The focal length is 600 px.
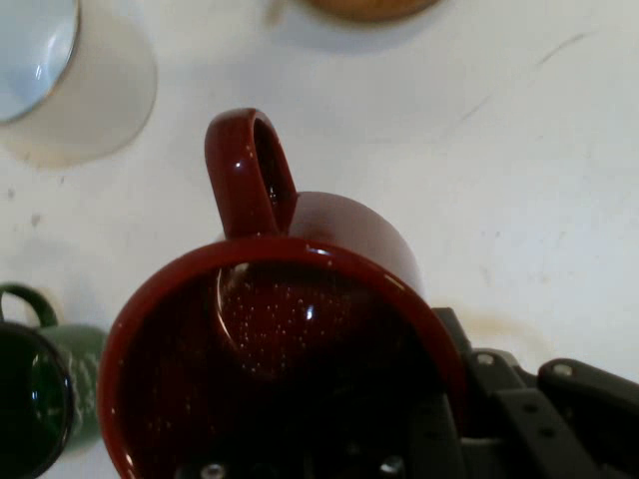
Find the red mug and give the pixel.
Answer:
[300,329]

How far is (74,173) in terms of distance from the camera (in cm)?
41.1

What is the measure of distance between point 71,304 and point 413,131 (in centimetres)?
25.0

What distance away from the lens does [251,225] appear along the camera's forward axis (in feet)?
0.452

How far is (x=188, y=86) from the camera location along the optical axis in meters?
0.401

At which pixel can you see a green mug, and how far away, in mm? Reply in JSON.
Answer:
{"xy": [40, 384], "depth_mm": 348}

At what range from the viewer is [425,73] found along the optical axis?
1.214 ft

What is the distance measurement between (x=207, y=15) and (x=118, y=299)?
0.197m

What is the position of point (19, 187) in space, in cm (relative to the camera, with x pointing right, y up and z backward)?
(-20.6, 3.5, -41.8)

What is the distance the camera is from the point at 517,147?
0.355 m

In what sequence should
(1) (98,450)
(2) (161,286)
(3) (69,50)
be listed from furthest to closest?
(1) (98,450), (3) (69,50), (2) (161,286)

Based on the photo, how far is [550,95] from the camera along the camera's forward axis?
35.4 centimetres

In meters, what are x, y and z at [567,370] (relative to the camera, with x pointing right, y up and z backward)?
(0.056, -0.030, -0.137)

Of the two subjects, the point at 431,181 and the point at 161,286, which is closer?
the point at 161,286

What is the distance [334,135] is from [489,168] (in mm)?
96

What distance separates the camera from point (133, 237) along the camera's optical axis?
15.70 inches

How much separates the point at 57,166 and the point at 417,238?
0.812ft

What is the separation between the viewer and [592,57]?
1.156ft

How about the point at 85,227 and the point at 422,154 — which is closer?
the point at 422,154
